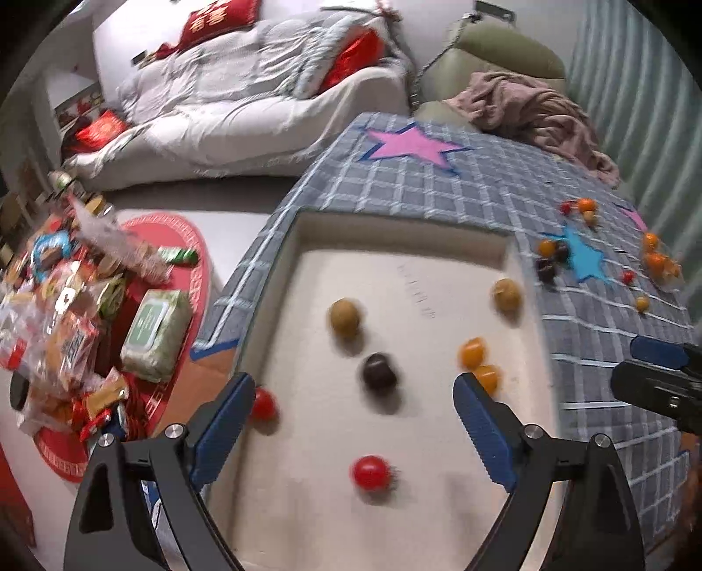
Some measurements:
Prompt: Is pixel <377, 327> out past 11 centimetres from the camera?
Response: Yes

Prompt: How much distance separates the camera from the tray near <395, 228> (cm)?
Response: 24.2 centimetres.

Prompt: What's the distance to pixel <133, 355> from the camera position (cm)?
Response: I'd say 31.8 centimetres.

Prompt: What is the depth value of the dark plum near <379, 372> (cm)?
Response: Estimated at 15.9 centimetres.

